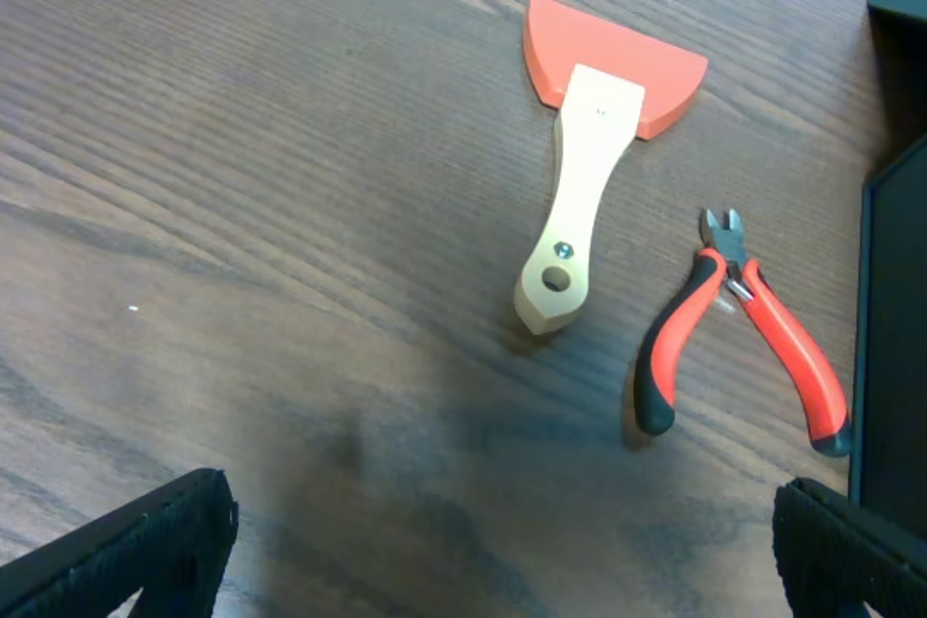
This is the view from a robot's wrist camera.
**Along the approach axis only, how far from the fingertips to the orange blade at column 574, row 40, in cm? Return JSON.**
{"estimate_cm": 22.4}

**Along the approach axis only, how far from the fingertips to the cream handle at column 603, row 100, in cm? Return JSON.**
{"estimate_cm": 18.7}

**The gripper needs to line up with the cream handle at column 603, row 100; what side-to-side move does that take, in cm? Return JSON. Positive means right.**
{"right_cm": 4.2}

**How much left-right adjustment before the fingers are lined up with the orange blade at column 574, row 40, in cm? Return JSON. Count right as positive.**
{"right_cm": 3.2}

**Compute the up-down displacement of the orange blade at column 574, row 40 from the gripper's pointing axis in the gripper frame. Answer in cm. Return JSON. Use signs: + is down.**
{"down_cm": -7.2}

**in my own camera frame should I move up or down so I'm pointing straight at the cream handle at column 603, row 100
Return JSON.**
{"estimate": "up"}

